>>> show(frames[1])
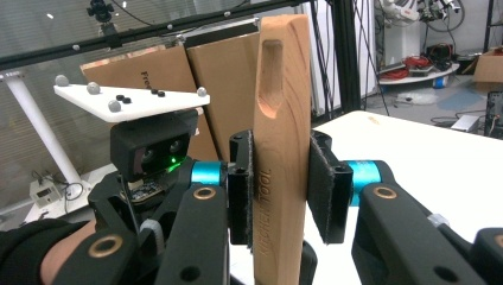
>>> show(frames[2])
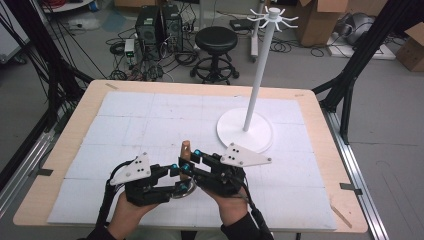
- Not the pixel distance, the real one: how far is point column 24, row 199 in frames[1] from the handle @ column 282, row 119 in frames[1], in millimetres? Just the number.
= 2678
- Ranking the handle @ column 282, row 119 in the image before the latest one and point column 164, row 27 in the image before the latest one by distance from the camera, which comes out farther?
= point column 164, row 27 in the image before the latest one
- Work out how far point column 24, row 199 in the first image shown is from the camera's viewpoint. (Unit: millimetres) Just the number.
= 2014
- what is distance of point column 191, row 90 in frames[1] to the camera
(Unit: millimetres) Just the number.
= 1833
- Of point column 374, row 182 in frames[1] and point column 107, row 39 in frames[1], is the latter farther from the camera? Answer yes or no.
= yes
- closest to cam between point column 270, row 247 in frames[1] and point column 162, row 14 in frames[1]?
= point column 270, row 247 in frames[1]
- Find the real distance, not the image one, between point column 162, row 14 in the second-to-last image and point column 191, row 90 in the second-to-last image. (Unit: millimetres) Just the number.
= 968
